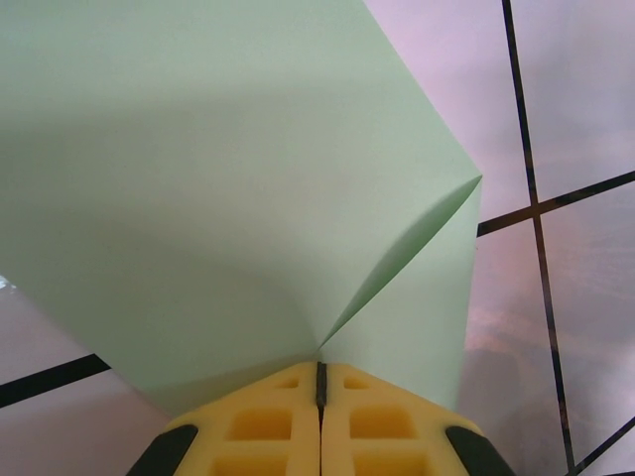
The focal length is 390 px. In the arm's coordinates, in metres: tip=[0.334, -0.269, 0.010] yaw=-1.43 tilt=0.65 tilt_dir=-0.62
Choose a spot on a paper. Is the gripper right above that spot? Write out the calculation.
Paper: pixel (234, 180)
Going straight down, the gripper lands at: (317, 380)
Gap right in the image ~ -0.021 m
Gap up in the image ~ 0.046 m
Image right, in the arm's axes = (cos(yaw), sin(yaw)) = (cos(-1.43), sin(-1.43)) = (0.140, -0.990)
Image up, in the arm's axes = (-sin(yaw), cos(yaw)) = (0.990, 0.140)
Move = gap right * image right + gap up * image up = -0.021 * (0.140, -0.990) + 0.046 * (0.990, 0.140) = (0.043, 0.027) m
Goal = tip + move = (0.334, -0.269) + (0.043, 0.027) = (0.377, -0.242) m
Length of the move = sqrt(0.043**2 + 0.027**2) = 0.051 m
Lined up (within 0.02 m)? 0.051 >= 0.02, so no
